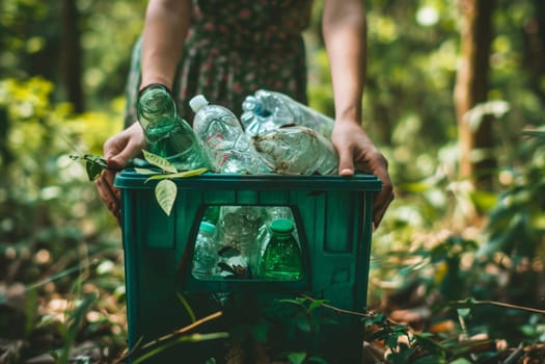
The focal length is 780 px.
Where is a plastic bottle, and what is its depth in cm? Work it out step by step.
Position in the image: (280, 113)
Edges: (242, 108), (333, 122)
Apparent span = √((333 - 242)² + (122 - 108)²) = 92 px
Physical span ≈ 14.6 cm
Distance = focal length · physical span / apparent span = 780 · 14.6 / 92 = 123.8 cm
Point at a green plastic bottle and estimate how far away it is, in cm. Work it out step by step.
Position in the image: (168, 130)
Edges: (142, 89), (194, 169)
Apparent span = √((194 - 142)² + (169 - 89)²) = 95 px
Physical span ≈ 12.5 cm
Distance = focal length · physical span / apparent span = 780 · 12.5 / 95 = 102.6 cm
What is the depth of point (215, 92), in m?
1.335
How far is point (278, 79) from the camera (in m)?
1.353
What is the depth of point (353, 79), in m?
1.175
